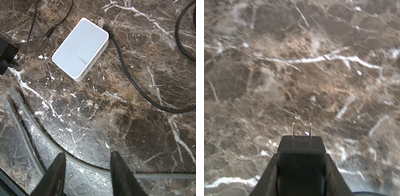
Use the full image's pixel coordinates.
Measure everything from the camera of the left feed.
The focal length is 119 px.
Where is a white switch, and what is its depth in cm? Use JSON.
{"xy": [80, 48], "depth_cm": 22.3}
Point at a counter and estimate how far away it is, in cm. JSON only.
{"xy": [102, 114], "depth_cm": 21.6}
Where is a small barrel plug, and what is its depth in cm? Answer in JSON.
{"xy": [48, 33], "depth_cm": 26.3}
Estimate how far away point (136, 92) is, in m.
0.214
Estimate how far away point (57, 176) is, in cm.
7.4
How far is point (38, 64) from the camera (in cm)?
25.9
